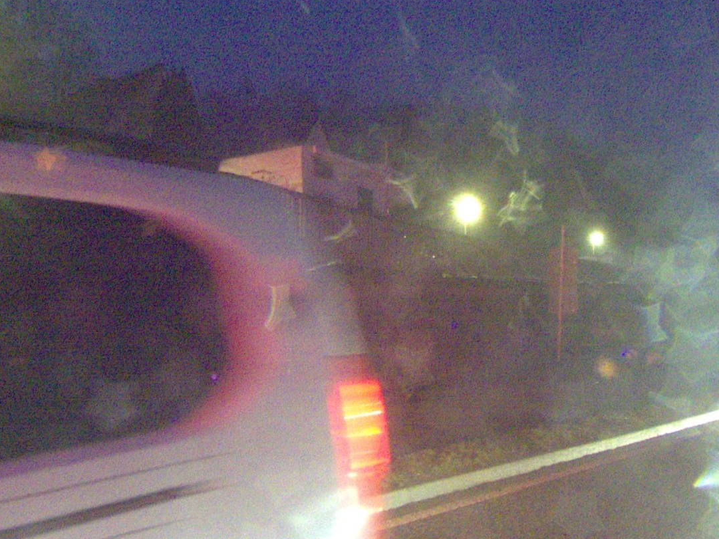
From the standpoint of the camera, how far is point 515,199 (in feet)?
215

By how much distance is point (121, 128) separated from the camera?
1480 millimetres

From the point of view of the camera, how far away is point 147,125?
4.88 feet

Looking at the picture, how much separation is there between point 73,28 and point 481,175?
225 feet

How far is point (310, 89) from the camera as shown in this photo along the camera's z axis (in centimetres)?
175

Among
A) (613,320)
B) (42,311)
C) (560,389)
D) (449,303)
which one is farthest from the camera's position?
(613,320)

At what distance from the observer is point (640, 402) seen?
367 inches

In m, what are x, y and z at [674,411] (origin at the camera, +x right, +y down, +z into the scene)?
(3.95, 1.72, 8.43)

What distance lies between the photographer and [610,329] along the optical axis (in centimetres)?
3068

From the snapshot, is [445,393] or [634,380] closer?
[445,393]

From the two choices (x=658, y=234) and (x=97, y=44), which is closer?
(x=97, y=44)

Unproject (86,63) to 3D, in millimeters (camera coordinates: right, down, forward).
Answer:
(-581, -421, 1394)

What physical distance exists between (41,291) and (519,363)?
681 inches

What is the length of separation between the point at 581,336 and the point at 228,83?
2542 cm

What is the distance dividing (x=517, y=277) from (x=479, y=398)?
10.4m

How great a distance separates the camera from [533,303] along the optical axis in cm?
1983

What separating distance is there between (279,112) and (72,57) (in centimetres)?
47

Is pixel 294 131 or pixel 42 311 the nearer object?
pixel 42 311

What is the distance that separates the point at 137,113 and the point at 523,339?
1774 cm

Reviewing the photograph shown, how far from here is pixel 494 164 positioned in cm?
6805

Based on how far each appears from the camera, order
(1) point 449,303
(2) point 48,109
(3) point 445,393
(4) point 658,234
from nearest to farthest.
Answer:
(2) point 48,109
(3) point 445,393
(1) point 449,303
(4) point 658,234

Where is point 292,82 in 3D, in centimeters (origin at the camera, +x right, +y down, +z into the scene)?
(-18, -47, 175)

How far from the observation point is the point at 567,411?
8376 mm
